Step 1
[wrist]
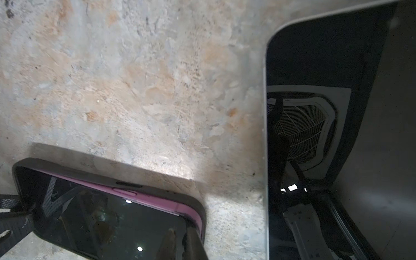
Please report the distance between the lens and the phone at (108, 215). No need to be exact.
~120 mm

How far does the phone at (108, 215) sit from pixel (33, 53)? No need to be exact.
~116 mm

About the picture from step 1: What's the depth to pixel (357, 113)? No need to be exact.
~88 mm

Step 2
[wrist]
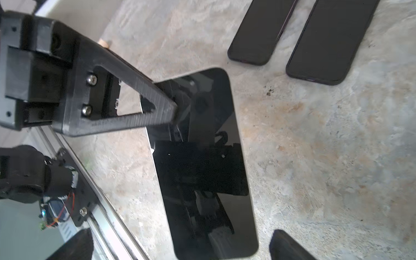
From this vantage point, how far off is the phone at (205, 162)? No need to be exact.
~148 mm

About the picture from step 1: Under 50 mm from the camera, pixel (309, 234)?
No

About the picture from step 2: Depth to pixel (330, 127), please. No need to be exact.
~278 mm

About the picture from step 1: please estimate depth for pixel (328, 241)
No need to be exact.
~106 mm

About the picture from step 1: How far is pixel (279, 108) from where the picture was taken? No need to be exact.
~92 mm

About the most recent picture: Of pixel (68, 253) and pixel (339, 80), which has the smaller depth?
Pixel (68, 253)

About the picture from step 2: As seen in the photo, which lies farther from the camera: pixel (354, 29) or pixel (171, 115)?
Pixel (354, 29)

